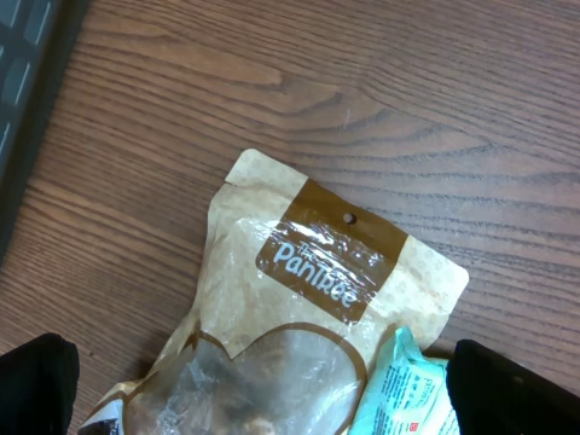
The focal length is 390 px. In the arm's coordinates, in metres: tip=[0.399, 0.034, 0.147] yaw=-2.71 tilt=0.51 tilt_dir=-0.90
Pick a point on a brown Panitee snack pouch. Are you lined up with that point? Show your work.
Brown Panitee snack pouch: at (318, 278)
Where the gripper would land: (286, 287)
Error right in the image ≈ 0.018 m
Error up in the image ≈ 0.005 m
Image right, in the arm's axes = (cos(yaw), sin(yaw)) = (cos(-2.71), sin(-2.71)) = (-0.908, -0.418)
Image up, in the arm's axes = (-sin(yaw), cos(yaw)) = (0.418, -0.908)
Move = error right × image right + error up × image up = 0.018 × (-0.908, -0.418) + 0.005 × (0.418, -0.908) = (-0.014, -0.012) m
Goal = tip + move = (0.399, 0.034) + (-0.014, -0.012) = (0.385, 0.022) m
Length of the move = √((-0.014)² + (-0.012)²) = 0.018 m
Lined up (within 0.02 m)? 0.018 < 0.02, so yes
